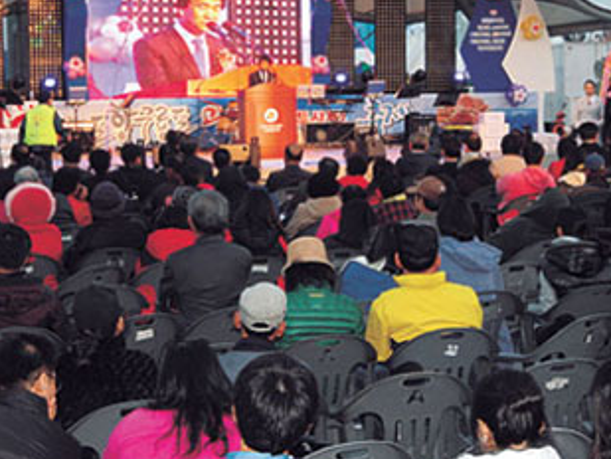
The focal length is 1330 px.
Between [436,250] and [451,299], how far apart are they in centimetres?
20

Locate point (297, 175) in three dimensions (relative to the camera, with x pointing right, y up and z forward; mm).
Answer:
(-61, 421, 10274)

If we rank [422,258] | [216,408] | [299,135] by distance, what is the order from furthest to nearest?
[299,135], [422,258], [216,408]

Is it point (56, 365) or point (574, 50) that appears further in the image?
point (574, 50)

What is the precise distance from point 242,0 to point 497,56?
15.8 ft

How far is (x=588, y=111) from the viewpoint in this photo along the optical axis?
20857 mm

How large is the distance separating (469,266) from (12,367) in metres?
2.97

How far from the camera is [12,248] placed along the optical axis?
5183mm

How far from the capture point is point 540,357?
5.12 meters

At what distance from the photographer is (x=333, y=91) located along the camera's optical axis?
21390 millimetres

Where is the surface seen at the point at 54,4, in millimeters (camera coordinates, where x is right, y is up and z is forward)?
(-4491, 4010, 23524)

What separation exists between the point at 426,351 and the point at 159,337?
4.01 ft

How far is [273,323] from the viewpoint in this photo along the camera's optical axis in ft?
15.1

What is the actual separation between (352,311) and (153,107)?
15.5m

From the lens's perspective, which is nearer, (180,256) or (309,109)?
(180,256)

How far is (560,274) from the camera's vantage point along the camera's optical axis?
661cm

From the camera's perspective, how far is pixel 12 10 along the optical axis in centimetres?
2464

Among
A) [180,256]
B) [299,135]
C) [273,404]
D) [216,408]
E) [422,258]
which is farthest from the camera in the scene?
[299,135]

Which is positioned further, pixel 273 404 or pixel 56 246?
pixel 56 246

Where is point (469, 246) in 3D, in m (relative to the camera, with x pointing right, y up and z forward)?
(0.76, -0.08, 6.15)

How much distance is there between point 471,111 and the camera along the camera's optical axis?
21.0m

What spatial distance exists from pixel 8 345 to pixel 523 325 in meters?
3.30

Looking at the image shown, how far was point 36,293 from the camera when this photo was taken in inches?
207
